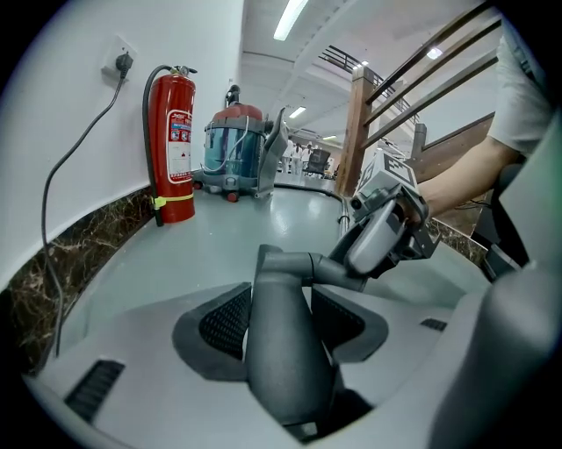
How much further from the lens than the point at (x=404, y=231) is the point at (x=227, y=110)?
369 mm
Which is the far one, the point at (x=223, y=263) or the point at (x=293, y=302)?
The point at (x=223, y=263)
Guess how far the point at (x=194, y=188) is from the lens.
677 mm
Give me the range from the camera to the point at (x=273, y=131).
482 mm
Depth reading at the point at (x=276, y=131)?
479 mm
